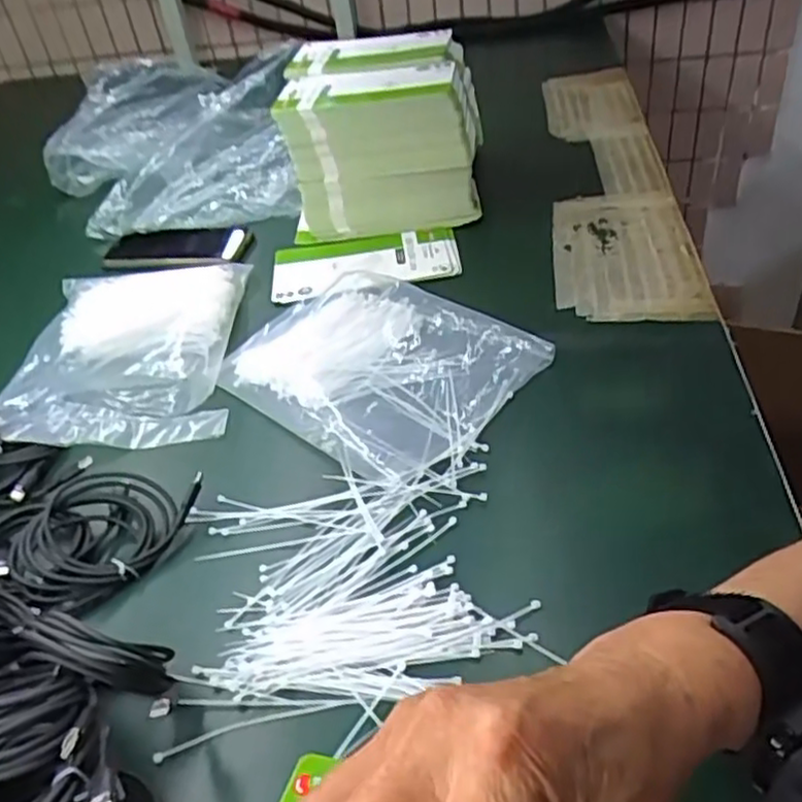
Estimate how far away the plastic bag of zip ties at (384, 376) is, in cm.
61.1
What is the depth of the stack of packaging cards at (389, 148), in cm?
82.2
